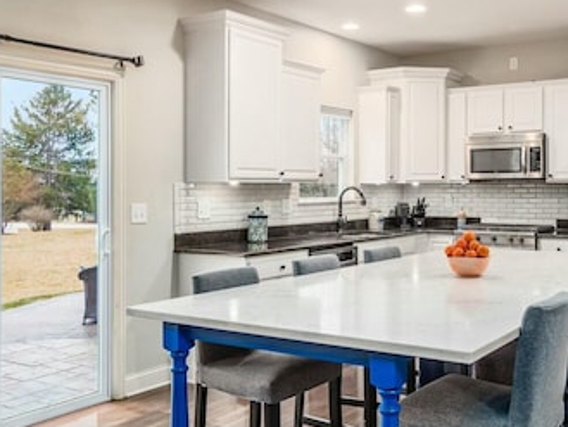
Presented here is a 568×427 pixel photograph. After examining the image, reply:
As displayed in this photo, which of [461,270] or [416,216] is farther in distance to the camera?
[416,216]

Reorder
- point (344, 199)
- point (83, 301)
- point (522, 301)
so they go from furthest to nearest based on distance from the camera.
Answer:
1. point (344, 199)
2. point (83, 301)
3. point (522, 301)

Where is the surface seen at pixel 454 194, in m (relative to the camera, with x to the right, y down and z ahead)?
(1.82, -0.20, 7.27)

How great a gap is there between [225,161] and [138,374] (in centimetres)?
151

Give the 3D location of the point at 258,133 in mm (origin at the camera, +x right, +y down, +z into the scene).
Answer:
(-181, -583, 5131)

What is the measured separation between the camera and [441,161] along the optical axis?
6.95 meters

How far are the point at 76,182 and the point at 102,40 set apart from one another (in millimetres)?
890

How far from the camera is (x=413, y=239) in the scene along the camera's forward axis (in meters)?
6.72

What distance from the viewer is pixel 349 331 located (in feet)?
6.85

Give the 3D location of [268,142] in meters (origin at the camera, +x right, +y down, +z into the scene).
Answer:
(-0.11, -0.53, 5.25)

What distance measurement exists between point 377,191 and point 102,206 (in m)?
3.45

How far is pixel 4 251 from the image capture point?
4.04 m

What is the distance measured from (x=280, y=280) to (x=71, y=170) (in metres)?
1.77

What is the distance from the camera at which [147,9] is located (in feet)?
15.5

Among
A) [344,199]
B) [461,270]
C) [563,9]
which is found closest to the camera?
[461,270]

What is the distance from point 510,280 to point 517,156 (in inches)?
140

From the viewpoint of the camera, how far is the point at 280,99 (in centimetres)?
544

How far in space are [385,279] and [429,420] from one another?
1138 millimetres

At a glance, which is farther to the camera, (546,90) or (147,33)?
(546,90)

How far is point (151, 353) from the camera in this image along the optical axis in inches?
188

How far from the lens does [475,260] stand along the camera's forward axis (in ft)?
10.8

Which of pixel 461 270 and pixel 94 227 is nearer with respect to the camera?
pixel 461 270

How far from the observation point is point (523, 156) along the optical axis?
638cm
